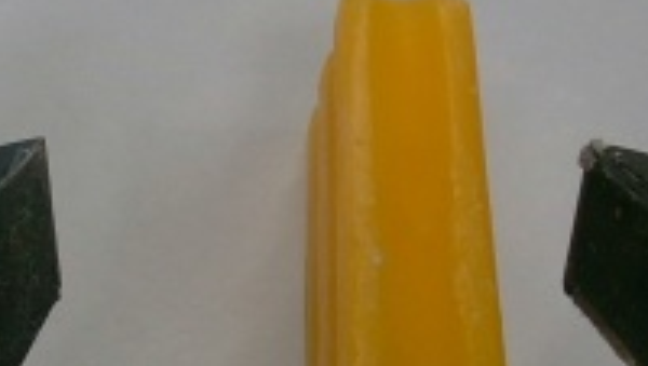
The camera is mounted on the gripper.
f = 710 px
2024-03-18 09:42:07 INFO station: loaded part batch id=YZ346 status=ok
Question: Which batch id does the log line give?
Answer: The log line gives the batch id YZ346.

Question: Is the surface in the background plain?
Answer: Yes, it is

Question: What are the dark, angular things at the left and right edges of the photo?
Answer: They look like the two jaws of the gripper.

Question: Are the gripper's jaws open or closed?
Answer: Open

Question: What's the camera depth reading for the yellow bar seen at [413, 283]?
Answer: 14 centimeters

